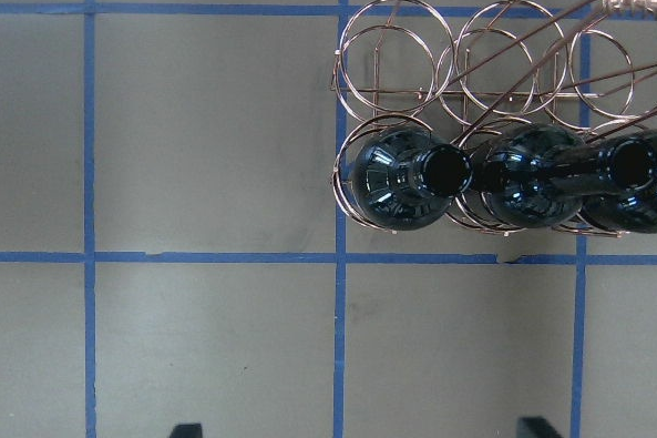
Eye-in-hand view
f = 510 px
Operator: State the lateral offset of the bottle near (393, 184) with respect to the gripper tips.
a: left: 3.3 cm
b: right: 3.3 cm
Robot: b
Operator: From where this photo was taken, how far away is the bottle near (393, 184)?
a: 31.2 cm
b: 16.2 cm
Robot: a
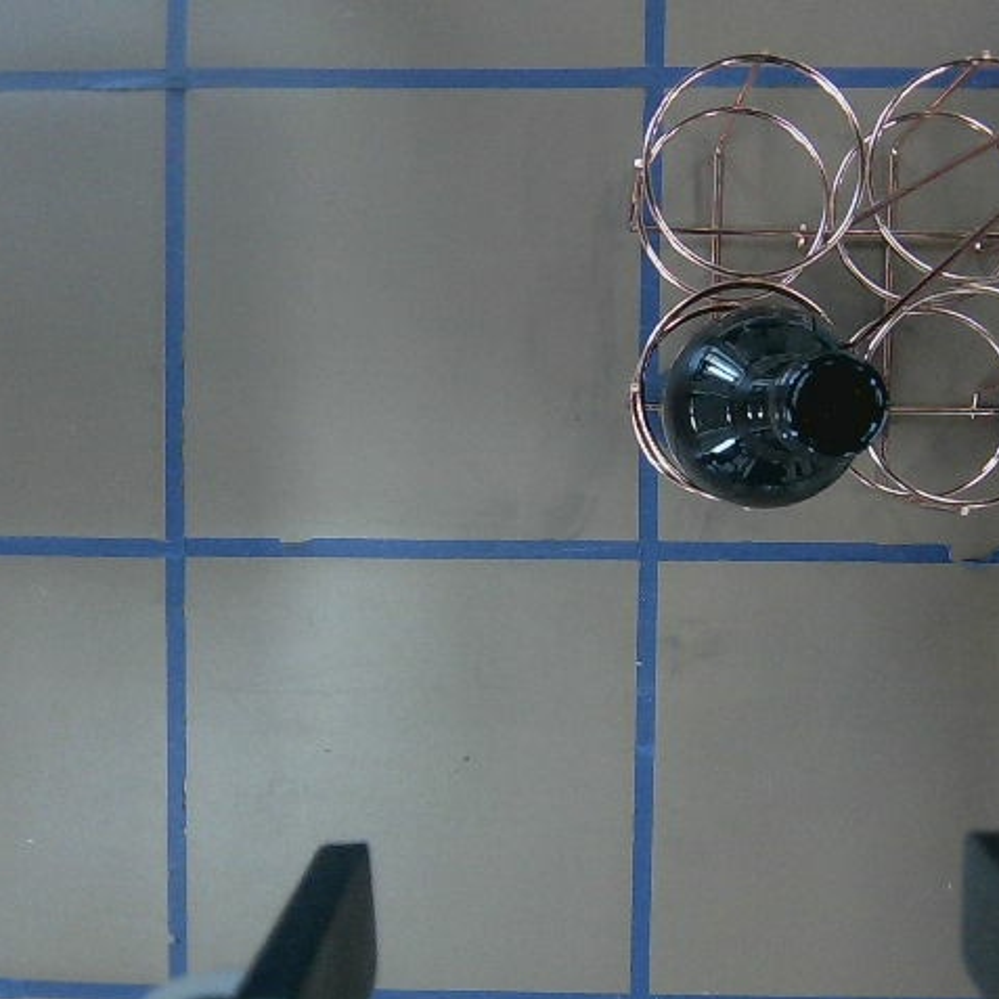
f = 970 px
Operator: State the lateral offset of the bottle near (773, 409) with respect to the gripper tips.
a: right: 3.5 cm
b: left: 3.5 cm
Robot: a
Operator: From where this photo was taken, how far away is the bottle near (773, 409)?
a: 25.0 cm
b: 17.4 cm
Robot: a
